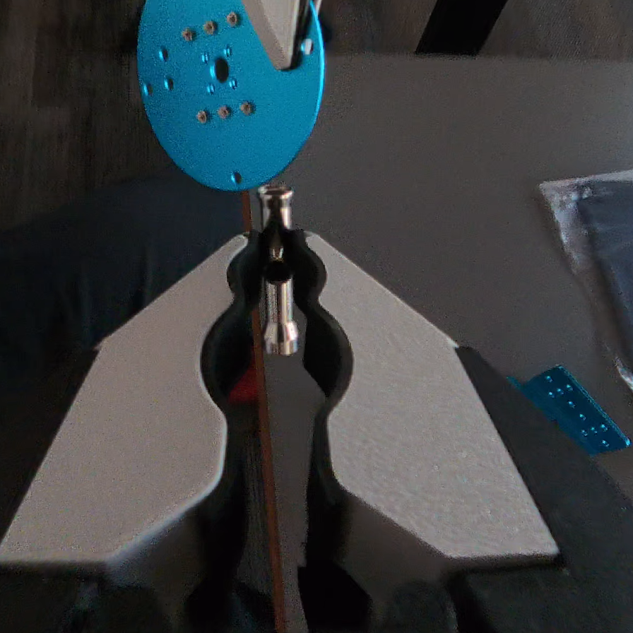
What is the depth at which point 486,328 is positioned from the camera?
28.6cm

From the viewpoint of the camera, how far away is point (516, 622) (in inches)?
2.41

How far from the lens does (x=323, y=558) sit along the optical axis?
23.4 cm

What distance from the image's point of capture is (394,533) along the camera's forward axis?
69 mm

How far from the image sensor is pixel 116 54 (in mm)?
1178

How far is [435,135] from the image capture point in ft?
1.07

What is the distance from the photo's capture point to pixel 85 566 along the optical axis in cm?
6.4

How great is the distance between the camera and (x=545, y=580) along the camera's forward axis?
0.07 metres
